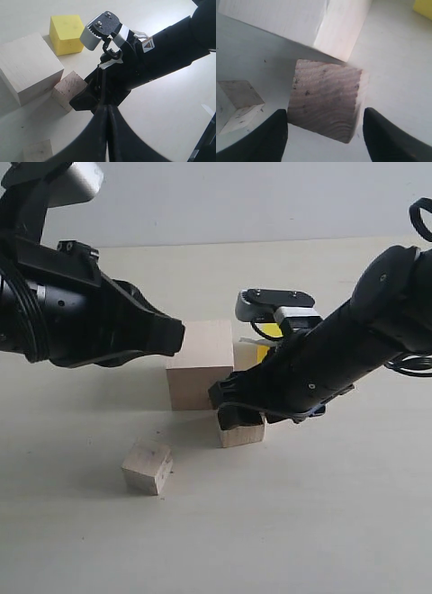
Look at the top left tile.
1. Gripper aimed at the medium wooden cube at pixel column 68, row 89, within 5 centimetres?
No
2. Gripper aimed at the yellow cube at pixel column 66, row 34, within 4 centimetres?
No
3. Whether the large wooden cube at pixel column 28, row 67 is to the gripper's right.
No
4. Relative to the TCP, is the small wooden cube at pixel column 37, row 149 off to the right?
No
